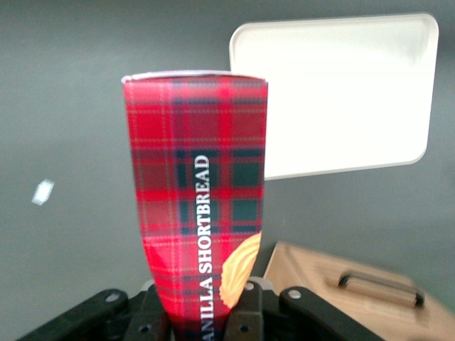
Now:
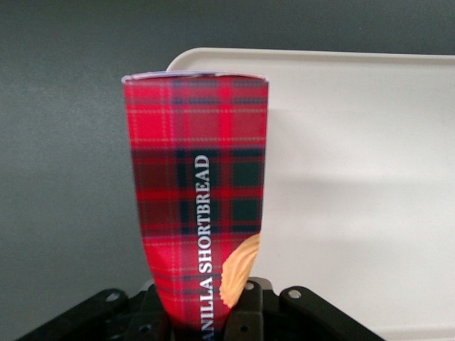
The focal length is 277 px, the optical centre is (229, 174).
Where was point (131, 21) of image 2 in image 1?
[209, 11]
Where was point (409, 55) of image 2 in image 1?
[352, 17]
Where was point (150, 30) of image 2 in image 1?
[218, 15]
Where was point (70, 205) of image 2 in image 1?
hidden
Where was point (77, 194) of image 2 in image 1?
hidden
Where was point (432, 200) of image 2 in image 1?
[367, 97]
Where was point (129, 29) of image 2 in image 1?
[208, 15]
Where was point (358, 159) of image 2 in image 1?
[327, 77]
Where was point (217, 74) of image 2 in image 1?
moved
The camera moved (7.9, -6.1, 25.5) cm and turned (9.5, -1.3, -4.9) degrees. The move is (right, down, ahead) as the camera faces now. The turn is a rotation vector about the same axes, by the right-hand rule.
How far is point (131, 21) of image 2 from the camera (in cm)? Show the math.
In image 1: (209, 11)
Lens distortion: small
Corrected for the turn = (209, 11) rotated by (-9.5, 1.3, 4.9) degrees = (228, 67)
Parallax in x = 228 - 131 = 97 px
Pixels from centre = 228 - 229 = -1 px
Depth = (focal length × move right - pixels from centre × move ahead) / parallax = (277 × 7.9 - (-1) × 25.5) / 97 = (2188.3 - (-25.5)) / 97 = 2213.8 / 97 = 22.8 cm
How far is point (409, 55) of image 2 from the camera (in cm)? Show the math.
In image 1: (352, 17)
Lens distortion: small
Corrected for the turn = (352, 17) rotated by (-9.5, 1.3, 4.9) degrees = (361, 82)
Parallax in x = 361 - 409 = -48 px
Pixels from centre = 361 - 229 = 132 px
Depth = (focal length × move right - pixels from centre × move ahead) / parallax = (277 × 7.9 - 132 × 25.5) / (-48) = (2188.3 - 3366) / (-48) = -1177.7 / (-48) = 24.5 cm
